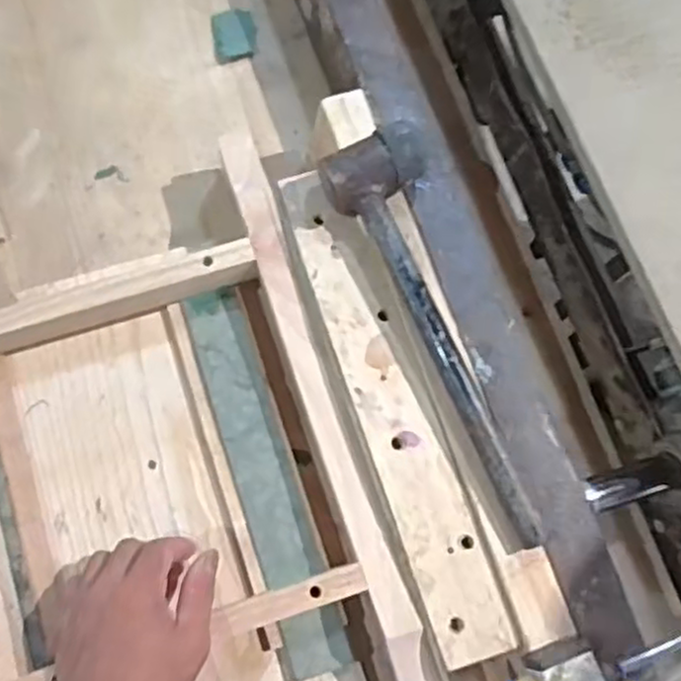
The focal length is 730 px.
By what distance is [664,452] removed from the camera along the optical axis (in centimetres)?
62.6

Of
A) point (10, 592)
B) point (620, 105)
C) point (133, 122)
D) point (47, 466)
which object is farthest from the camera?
point (133, 122)

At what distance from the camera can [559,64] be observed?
0.623 m

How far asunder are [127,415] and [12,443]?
3.76 inches

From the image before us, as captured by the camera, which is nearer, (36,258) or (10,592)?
(10,592)

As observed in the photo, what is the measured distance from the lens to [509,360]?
0.586 meters

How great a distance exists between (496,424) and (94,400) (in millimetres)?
322

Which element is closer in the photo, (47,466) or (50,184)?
(47,466)

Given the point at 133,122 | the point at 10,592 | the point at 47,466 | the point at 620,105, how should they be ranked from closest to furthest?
1. the point at 10,592
2. the point at 47,466
3. the point at 620,105
4. the point at 133,122

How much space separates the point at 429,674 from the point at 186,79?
0.561 m

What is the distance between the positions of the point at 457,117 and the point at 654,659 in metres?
0.495

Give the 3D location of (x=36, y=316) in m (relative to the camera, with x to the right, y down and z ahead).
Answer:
(-0.237, -0.018, 0.548)

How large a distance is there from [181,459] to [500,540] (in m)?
0.255

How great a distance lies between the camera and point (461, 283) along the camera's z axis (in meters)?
0.600

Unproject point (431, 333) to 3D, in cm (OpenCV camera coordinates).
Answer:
(6.6, -0.4, 55.9)

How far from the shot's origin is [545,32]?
0.629 m

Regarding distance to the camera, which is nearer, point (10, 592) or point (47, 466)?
point (10, 592)

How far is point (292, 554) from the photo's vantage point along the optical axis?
0.566 metres

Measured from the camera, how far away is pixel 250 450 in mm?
587

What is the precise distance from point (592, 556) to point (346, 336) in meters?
0.242

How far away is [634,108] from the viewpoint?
62.2 cm

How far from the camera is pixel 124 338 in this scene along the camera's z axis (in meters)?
0.607

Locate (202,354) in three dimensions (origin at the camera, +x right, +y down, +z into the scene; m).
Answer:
(-0.116, 0.012, 0.600)
